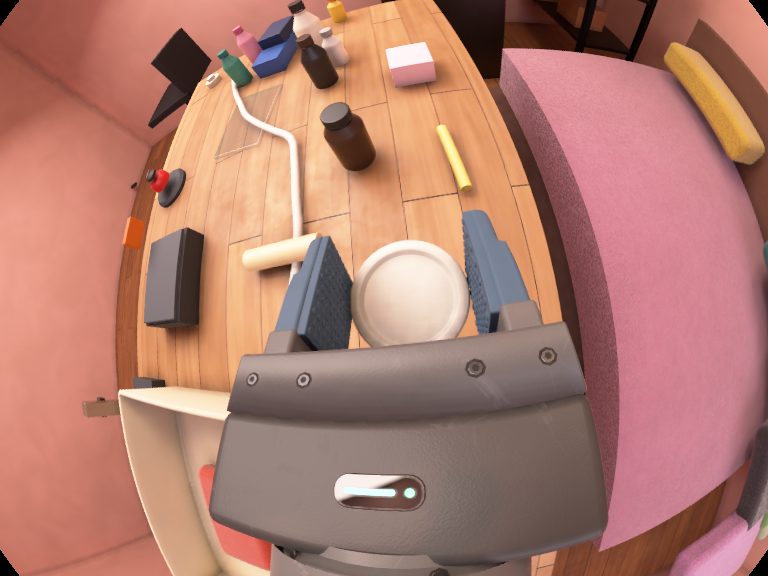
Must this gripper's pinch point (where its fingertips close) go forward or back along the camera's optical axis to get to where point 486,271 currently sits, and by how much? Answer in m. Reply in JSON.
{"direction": "back", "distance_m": 0.044}

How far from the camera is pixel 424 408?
0.186 ft

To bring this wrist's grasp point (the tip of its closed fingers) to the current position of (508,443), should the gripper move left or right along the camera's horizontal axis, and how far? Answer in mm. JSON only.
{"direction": "right", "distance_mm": 16}

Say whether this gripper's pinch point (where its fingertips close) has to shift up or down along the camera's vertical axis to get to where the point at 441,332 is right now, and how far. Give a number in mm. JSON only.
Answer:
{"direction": "down", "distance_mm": 36}

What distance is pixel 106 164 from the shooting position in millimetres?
1482

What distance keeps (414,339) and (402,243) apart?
4.5 centimetres

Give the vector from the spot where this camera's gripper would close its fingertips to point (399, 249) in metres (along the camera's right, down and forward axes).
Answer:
(-0.001, -0.002, 0.002)

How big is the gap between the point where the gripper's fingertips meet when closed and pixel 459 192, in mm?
286

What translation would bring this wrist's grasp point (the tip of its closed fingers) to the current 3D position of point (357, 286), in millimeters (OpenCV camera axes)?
(-21, 15, 3)

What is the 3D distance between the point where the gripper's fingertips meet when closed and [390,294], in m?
0.020

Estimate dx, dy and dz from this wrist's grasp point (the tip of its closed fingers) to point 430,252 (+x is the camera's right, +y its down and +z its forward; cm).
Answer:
(1.3, -0.1, -0.2)

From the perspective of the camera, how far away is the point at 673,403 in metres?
0.442

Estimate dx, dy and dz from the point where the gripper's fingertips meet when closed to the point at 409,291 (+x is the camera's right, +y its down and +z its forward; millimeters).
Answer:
(3, 18, -1)

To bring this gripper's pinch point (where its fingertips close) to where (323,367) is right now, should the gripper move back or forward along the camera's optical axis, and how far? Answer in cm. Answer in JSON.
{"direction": "back", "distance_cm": 6.0}

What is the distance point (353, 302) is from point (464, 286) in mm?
52

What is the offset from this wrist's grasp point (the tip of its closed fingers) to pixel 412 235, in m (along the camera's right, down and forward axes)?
(0.030, -0.055, 0.245)

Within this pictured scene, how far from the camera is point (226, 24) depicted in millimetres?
1113

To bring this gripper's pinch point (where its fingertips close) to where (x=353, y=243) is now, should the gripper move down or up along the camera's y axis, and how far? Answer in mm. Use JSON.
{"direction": "up", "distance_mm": 47}

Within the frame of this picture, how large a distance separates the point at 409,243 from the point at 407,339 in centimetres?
4.5

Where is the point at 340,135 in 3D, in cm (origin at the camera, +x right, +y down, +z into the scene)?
(-5.8, -20.4, 33.4)
